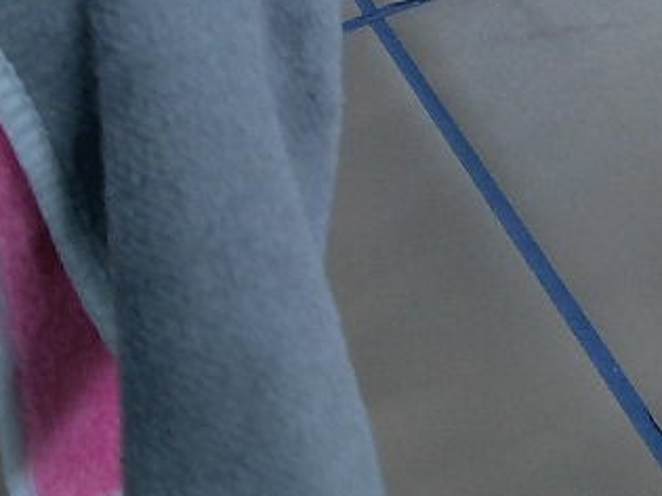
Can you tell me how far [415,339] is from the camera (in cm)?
46.9

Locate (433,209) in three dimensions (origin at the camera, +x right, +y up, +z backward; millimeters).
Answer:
(54, 20, -514)

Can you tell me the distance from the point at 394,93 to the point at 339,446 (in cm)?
40.8

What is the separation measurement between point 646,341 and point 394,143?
0.575 ft

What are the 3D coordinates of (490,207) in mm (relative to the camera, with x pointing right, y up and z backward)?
(83, 21, -510)

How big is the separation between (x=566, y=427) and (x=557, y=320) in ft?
0.183

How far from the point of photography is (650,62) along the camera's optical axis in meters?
0.556

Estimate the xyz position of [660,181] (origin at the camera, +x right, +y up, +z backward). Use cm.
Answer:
(17.0, 3.4, -50.7)

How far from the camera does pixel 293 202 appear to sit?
0.193 meters

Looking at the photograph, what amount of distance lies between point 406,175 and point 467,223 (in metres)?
0.046

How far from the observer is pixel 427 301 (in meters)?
0.481

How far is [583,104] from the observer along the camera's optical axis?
544 millimetres

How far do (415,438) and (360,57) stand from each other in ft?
0.817

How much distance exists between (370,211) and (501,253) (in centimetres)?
7.3

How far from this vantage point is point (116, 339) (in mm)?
187

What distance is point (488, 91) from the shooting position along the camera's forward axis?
1.829ft

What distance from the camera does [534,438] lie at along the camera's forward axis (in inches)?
17.04

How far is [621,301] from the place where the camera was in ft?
1.536
